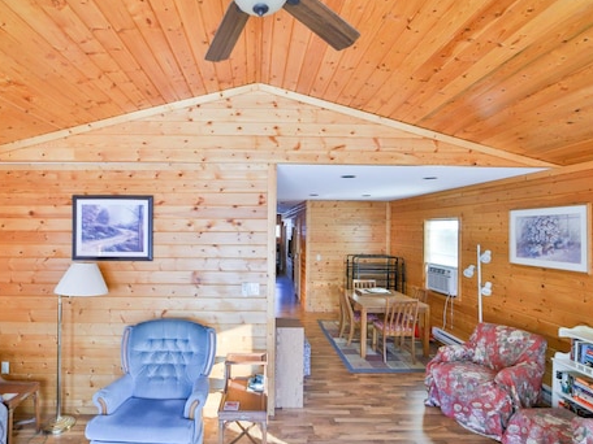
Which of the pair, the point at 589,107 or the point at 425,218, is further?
the point at 425,218

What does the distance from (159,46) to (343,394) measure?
3.71 m

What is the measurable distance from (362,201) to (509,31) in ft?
19.1

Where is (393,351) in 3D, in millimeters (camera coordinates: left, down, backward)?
(-1373, 1891, -5278)

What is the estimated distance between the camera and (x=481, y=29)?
1884 millimetres

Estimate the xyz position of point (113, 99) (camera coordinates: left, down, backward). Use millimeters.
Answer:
(1533, -1026, -2756)

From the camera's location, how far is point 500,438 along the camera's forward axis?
124 inches

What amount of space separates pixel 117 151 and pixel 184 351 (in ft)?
6.34

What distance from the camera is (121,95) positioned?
8.94 ft

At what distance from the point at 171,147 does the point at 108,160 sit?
0.60 meters

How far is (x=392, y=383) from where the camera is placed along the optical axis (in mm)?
4187

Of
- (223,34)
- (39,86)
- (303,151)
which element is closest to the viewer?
(223,34)

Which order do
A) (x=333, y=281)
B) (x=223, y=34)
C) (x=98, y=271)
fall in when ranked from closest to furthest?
(x=223, y=34) → (x=98, y=271) → (x=333, y=281)

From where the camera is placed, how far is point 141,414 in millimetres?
2368

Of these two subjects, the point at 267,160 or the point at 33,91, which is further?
the point at 267,160

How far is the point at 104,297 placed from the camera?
314 cm

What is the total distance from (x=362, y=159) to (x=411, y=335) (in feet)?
9.38

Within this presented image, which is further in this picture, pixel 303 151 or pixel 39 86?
pixel 303 151

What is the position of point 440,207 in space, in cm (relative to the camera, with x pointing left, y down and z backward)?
(-224, -24, -588)

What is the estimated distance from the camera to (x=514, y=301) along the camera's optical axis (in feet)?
14.0

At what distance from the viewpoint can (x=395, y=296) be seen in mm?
5495

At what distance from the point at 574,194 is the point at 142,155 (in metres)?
4.08

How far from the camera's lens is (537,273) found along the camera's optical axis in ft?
13.0
